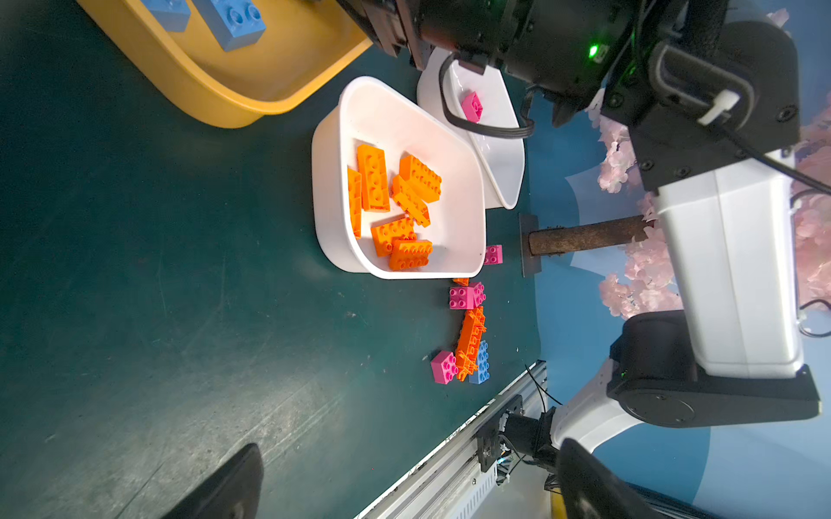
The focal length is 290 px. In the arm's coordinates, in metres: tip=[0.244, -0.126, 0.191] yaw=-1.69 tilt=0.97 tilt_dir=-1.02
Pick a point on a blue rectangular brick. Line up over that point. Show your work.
Blue rectangular brick: pixel (232, 17)
Going straight down, the gripper lands at: (219, 375)
Offset right in the picture ≈ -0.012 m (as if seen from straight overhead; perspective puts the point's pixel right of the landing spot)
Offset up in the picture ≈ 0.231 m
Picture right, in the arm's axes = (cos(yaw), sin(yaw)) = (cos(-1.69), sin(-1.69)) = (-0.119, -0.993)
Picture up, in the arm's axes = (-sin(yaw), cos(yaw)) = (0.993, -0.119)
Move = offset right × picture right + offset up × picture up = -0.012 × (-0.119, -0.993) + 0.231 × (0.993, -0.119) = (0.231, -0.016) m
Target = tip + move = (0.244, -0.126) + (0.231, -0.016) = (0.475, -0.142) m
Length of the move = √(0.231² + (-0.016)²) = 0.232 m
Lined up already (within 0.02 m)? 0.232 ≥ 0.02, so no
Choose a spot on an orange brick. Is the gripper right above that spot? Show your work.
Orange brick: pixel (370, 155)
Going straight down, the gripper lands at: (219, 375)
Offset right in the picture ≈ 0.127 m
Offset up in the picture ≈ 0.198 m
Picture right, in the arm's axes = (cos(yaw), sin(yaw)) = (cos(-1.69), sin(-1.69)) = (-0.119, -0.993)
Picture up, in the arm's axes = (-sin(yaw), cos(yaw)) = (0.993, -0.119)
Move = offset right × picture right + offset up × picture up = 0.127 × (-0.119, -0.993) + 0.198 × (0.993, -0.119) = (0.182, -0.150) m
Target = tip + move = (0.244, -0.126) + (0.182, -0.150) = (0.426, -0.276) m
Length of the move = √(0.182² + (-0.150)²) = 0.236 m
Lined up (within 0.02 m)? 0.236 ≥ 0.02, so no
